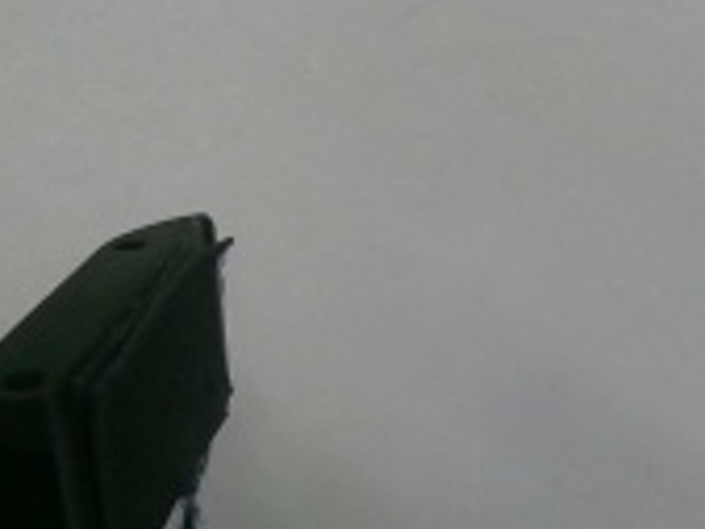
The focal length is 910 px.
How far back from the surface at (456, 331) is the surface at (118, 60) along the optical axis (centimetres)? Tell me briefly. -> Measured from the camera, the surface at (118, 60) sits behind the surface at (456, 331) by 3cm.
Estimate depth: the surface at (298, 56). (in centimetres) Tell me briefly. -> The depth of the surface at (298, 56) is 20cm.
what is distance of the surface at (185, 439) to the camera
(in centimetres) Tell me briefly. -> Along the camera's viewing axis, the surface at (185, 439) is 9cm out.
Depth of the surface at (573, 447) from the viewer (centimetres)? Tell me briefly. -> From the viewpoint of this photo, the surface at (573, 447) is 15cm away.
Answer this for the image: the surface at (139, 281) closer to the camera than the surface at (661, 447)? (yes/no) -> Yes
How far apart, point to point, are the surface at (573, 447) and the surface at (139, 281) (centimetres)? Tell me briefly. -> Taking depth into account, the surface at (573, 447) and the surface at (139, 281) are 9cm apart.
